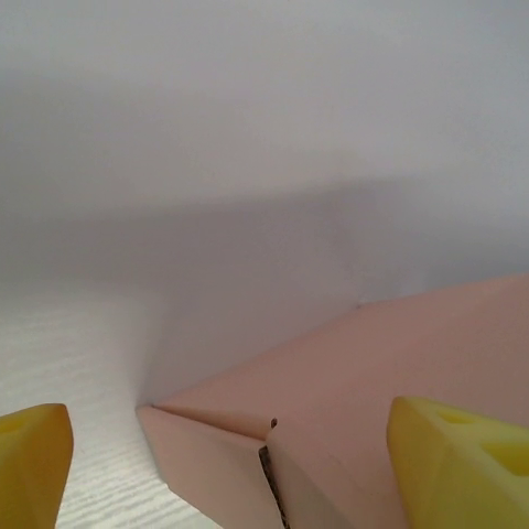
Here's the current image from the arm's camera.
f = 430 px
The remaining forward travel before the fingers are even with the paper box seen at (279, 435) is 1 cm.
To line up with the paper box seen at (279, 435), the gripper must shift right.
